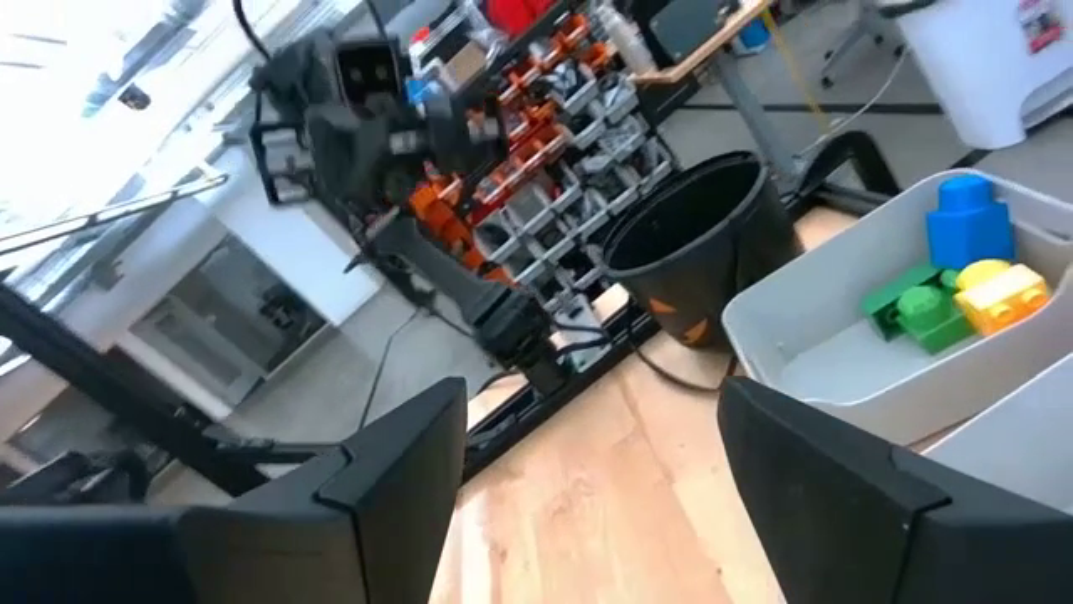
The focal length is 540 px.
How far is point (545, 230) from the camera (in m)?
2.242
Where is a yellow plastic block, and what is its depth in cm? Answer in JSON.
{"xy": [996, 302], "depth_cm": 30.0}
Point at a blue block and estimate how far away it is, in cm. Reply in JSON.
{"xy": [969, 229], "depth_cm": 34.5}
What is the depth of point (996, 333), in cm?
29.5
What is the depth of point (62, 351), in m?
0.556
